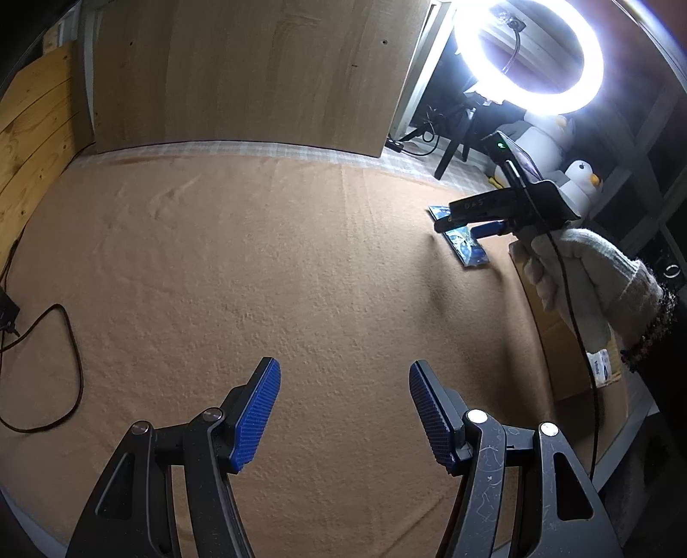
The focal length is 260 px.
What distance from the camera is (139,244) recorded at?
22.1cm

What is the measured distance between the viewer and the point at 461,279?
308 mm

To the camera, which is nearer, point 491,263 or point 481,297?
point 481,297

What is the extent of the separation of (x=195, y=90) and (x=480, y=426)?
1.634 feet

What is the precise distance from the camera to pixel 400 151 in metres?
0.46

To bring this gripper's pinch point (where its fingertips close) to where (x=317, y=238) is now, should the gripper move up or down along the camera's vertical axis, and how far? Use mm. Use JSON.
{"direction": "up", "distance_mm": 94}

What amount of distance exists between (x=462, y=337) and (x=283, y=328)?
0.605 feet

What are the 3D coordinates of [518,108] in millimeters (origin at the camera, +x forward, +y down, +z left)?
(398, -424, -402)

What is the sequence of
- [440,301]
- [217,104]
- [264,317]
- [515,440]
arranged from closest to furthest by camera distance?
[515,440] < [264,317] < [440,301] < [217,104]

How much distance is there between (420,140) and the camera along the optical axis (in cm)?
51.4

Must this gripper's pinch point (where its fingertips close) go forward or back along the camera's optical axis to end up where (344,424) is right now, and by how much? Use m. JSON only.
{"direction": "forward", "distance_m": 0.060}

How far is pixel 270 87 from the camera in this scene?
303 mm

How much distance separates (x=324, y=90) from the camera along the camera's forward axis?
32.0 centimetres

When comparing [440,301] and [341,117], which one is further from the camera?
[341,117]

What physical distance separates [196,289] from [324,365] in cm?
13.5

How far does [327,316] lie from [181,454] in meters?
0.19

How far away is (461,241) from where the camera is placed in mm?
340

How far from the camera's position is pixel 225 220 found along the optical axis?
0.27 m

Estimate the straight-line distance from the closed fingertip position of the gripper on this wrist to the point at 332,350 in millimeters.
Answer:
93

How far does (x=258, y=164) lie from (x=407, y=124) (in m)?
0.32

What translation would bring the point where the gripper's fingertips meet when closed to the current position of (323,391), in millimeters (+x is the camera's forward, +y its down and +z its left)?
(71, 45, 17)

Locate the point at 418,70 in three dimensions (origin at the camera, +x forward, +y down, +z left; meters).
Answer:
(0.350, -0.417, -0.138)

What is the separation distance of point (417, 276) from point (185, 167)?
0.35 meters

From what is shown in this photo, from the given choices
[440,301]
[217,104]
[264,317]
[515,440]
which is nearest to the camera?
[515,440]

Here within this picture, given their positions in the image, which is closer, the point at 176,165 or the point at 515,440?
the point at 515,440

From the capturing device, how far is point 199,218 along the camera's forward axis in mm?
258

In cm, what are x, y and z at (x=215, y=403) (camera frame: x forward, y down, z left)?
(17.3, 8.5, 9.9)
